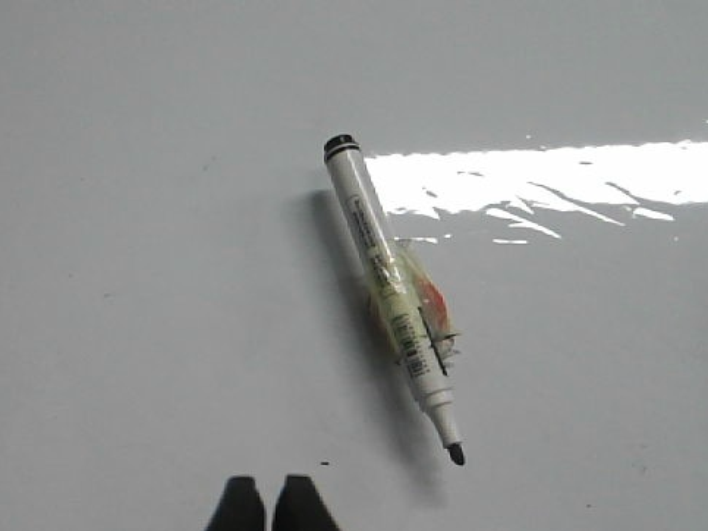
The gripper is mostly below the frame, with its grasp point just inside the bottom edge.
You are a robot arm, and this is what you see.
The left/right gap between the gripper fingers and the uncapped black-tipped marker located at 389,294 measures 5 cm to the right.
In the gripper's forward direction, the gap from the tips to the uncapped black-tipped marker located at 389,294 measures 16 cm.
